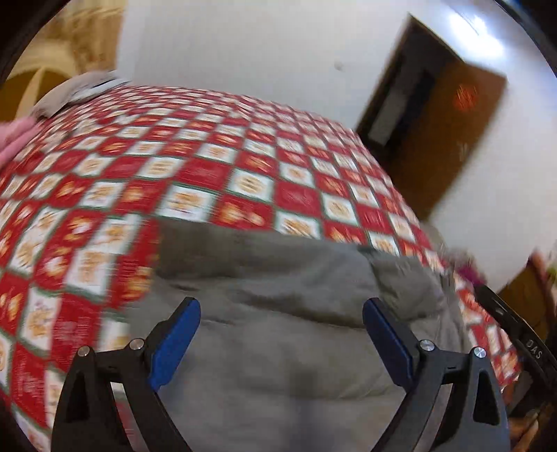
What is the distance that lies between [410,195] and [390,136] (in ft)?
6.94

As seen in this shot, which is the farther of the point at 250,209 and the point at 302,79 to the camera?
the point at 302,79

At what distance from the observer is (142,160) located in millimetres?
369

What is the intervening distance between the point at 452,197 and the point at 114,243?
8.005ft

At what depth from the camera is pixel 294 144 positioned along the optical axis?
0.64m

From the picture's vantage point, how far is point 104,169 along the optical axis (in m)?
0.32

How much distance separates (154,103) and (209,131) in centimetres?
41.3

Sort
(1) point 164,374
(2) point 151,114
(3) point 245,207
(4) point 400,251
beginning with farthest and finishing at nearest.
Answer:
1. (2) point 151,114
2. (4) point 400,251
3. (3) point 245,207
4. (1) point 164,374

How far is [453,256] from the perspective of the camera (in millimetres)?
1354

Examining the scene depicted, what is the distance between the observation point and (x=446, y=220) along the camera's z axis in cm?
167.8

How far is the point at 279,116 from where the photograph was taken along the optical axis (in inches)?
33.66

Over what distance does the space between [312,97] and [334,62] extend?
17.59 inches

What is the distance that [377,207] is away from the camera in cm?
52.9

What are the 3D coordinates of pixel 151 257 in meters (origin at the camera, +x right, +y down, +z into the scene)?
(-0.168, 0.023, 0.241)

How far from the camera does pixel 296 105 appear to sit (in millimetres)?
1804

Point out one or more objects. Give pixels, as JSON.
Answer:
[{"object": "grey padded garment", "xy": [278, 271]}]

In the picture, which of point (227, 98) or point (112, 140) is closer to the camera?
point (112, 140)

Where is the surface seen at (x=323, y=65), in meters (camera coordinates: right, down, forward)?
(0.403, -1.640, 1.487)
